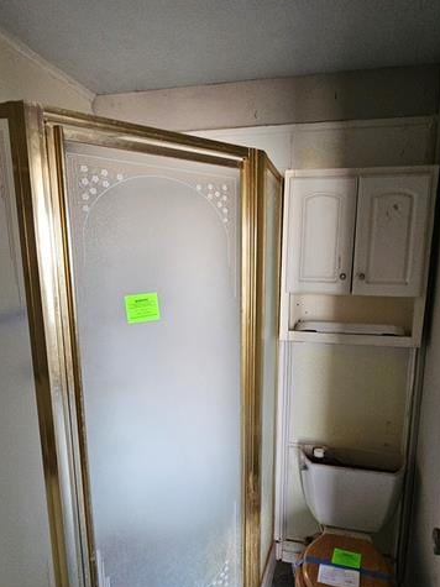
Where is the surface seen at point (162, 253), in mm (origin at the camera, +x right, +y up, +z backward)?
(-176, 112, -1249)

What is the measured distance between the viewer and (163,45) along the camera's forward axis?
1.61 metres

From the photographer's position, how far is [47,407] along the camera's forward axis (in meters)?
1.10

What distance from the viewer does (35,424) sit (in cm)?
112

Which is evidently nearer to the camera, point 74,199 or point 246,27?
point 74,199

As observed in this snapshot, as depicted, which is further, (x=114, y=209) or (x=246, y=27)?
(x=246, y=27)

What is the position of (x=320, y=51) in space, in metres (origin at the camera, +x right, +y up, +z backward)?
(0.40, 0.92, -1.56)

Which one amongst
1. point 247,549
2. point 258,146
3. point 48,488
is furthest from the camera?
point 258,146

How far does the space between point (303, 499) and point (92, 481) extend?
115cm

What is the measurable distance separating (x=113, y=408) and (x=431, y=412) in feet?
3.94

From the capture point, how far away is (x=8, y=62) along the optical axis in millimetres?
1593

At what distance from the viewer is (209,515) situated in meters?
1.35

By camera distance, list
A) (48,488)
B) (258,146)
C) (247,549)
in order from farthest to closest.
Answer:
(258,146), (247,549), (48,488)

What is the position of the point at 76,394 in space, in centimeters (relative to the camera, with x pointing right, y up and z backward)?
(-42, -31, -112)

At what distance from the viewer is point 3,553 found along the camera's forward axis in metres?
1.18

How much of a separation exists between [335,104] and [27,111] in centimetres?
125

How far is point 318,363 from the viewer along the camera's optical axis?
174 centimetres

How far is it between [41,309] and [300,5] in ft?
4.08

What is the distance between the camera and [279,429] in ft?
5.85

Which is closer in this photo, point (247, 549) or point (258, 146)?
point (247, 549)

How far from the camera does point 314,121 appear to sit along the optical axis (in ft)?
5.75

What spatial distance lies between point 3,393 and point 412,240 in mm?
1546

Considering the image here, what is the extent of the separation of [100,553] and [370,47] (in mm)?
2064
